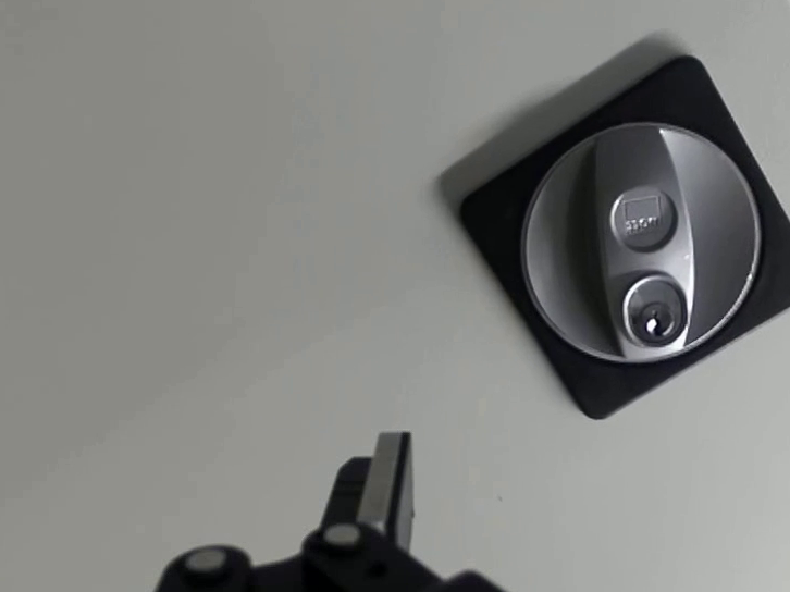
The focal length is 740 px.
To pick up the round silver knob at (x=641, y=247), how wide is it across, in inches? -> 2.9 in
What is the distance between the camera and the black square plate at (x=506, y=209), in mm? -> 236 mm
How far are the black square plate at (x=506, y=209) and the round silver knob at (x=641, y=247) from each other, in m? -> 0.044 m
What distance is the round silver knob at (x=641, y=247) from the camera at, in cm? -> 22.5 cm
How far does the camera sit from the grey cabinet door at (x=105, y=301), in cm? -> 24.5 cm
